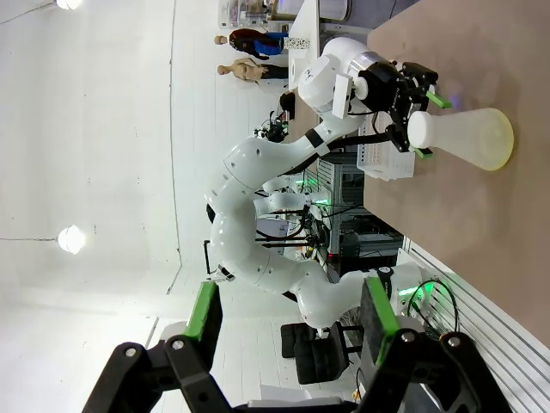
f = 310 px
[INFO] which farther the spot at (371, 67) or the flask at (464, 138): spot at (371, 67)
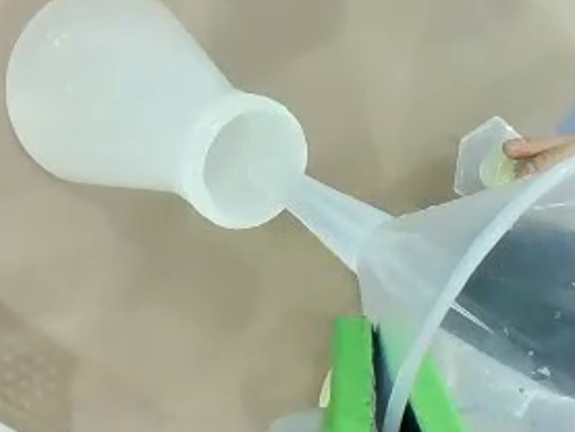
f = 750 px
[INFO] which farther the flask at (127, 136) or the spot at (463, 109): spot at (463, 109)
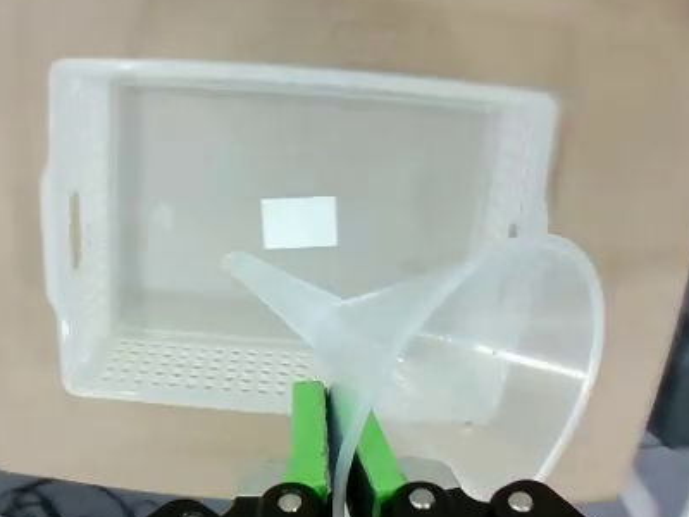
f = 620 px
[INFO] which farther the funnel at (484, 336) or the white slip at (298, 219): white slip
